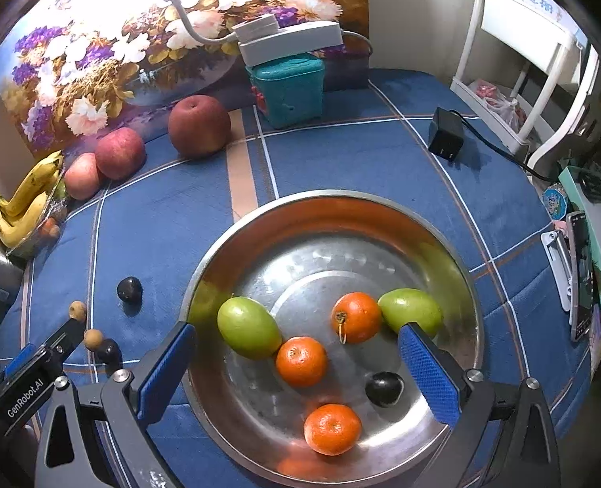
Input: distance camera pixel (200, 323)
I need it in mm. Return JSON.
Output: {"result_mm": 168}
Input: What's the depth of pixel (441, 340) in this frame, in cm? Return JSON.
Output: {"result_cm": 16.7}
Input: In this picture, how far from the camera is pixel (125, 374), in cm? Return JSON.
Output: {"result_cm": 6.0}
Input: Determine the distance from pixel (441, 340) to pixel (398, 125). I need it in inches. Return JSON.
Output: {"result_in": 10.6}
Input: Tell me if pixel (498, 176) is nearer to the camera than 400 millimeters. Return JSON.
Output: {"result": true}
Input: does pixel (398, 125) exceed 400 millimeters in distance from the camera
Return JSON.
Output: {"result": false}
